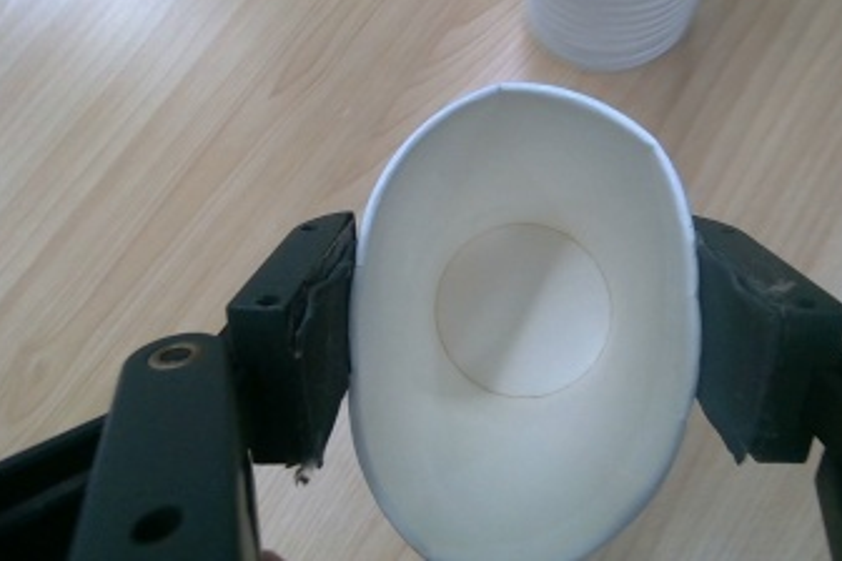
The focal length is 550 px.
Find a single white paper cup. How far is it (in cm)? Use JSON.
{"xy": [524, 324], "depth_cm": 13.6}
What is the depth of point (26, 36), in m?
0.279
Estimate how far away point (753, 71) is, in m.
0.223
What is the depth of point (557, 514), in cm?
9.4
